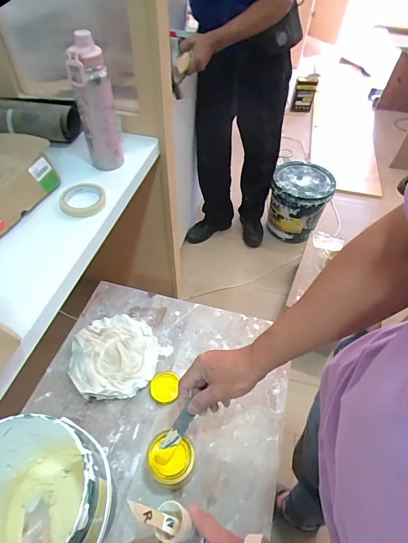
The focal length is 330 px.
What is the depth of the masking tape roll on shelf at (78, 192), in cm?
71.8
